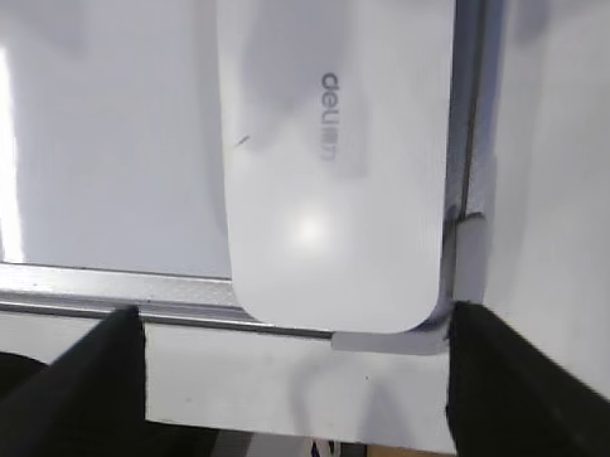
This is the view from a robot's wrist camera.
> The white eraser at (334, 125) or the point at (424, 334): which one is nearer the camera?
white eraser at (334, 125)
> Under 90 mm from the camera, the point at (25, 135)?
no
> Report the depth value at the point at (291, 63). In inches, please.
6
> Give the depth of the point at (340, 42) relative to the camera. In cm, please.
16
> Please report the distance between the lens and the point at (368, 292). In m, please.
0.18
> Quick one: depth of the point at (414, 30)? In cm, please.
16
